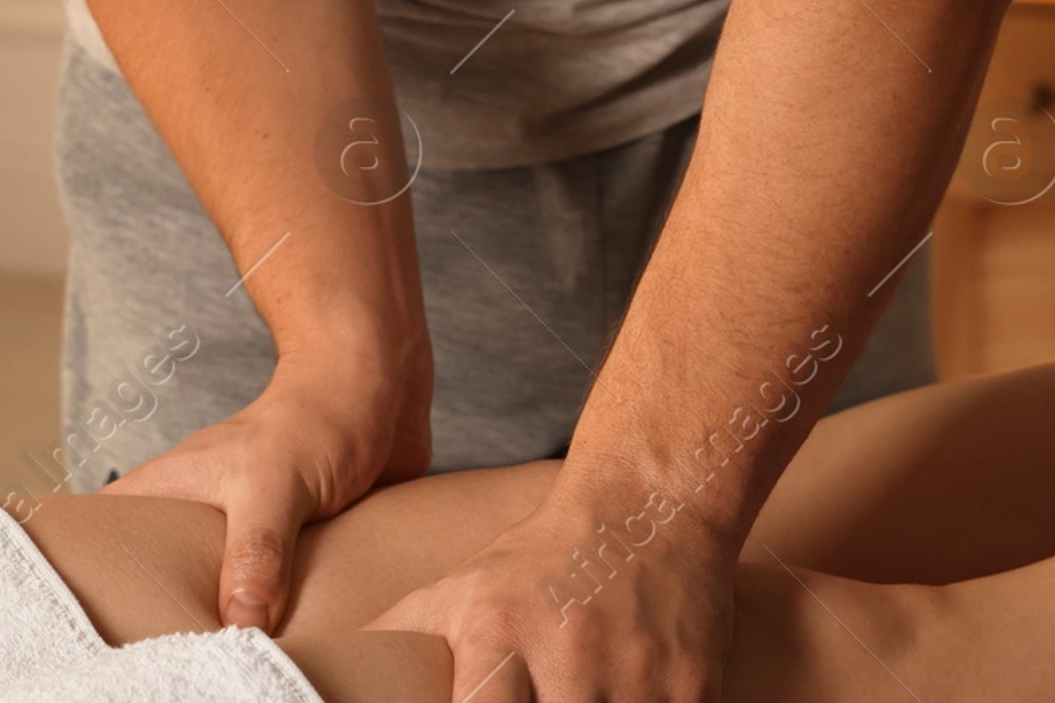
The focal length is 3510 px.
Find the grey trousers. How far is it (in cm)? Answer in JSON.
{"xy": [474, 292], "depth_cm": 173.8}
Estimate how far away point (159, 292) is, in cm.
174.7
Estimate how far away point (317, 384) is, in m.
1.469
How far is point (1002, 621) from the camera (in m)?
1.395
